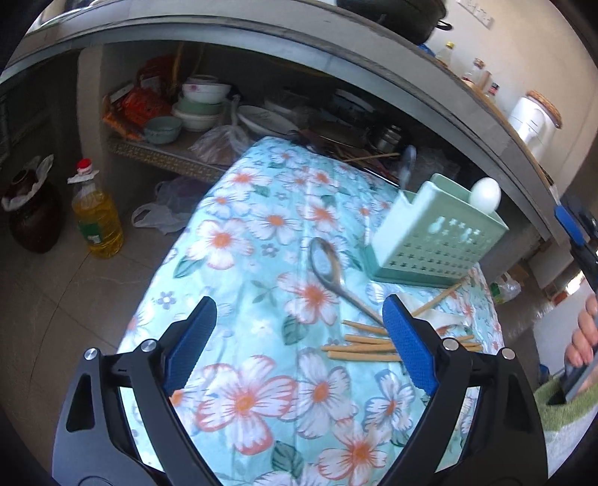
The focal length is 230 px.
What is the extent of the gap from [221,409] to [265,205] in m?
0.23

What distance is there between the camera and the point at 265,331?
0.17m

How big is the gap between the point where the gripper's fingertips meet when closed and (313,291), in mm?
97

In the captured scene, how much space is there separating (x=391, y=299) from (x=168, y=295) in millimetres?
171

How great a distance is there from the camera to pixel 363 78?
1.031ft

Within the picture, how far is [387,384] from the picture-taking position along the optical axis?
0.17 meters

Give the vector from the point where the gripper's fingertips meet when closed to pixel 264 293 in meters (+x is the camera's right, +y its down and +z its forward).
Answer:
(-0.031, 0.014, 0.068)

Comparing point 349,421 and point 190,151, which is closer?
point 349,421

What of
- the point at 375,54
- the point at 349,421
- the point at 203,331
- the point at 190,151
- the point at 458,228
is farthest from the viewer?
the point at 190,151

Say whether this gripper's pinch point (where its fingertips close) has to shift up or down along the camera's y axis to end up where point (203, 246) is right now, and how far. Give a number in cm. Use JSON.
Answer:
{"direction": "up", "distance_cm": 2.6}

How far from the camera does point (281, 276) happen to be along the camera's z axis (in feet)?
0.72

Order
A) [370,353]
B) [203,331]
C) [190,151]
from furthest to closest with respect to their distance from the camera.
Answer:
[190,151] → [370,353] → [203,331]

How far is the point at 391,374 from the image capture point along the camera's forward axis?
0.19 metres

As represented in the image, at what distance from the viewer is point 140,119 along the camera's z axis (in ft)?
1.54

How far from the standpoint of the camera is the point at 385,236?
0.26 m

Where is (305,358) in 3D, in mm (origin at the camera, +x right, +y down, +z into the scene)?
(4, 98, 169)

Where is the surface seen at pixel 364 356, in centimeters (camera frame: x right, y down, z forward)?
(6.0, 11.1, 19.0)

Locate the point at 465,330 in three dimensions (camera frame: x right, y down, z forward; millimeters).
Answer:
(248, 140, 260)

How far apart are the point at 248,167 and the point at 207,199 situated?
9.3 centimetres

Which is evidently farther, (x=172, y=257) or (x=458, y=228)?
(x=458, y=228)

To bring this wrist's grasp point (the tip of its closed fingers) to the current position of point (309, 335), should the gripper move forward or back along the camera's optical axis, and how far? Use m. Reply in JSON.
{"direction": "forward", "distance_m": 0.057}

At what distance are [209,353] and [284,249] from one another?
0.436ft

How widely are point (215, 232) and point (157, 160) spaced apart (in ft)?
1.51

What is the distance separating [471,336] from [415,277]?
146mm

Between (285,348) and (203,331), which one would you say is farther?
(285,348)

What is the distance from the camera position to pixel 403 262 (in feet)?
0.86

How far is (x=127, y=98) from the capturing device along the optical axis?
1.391 ft
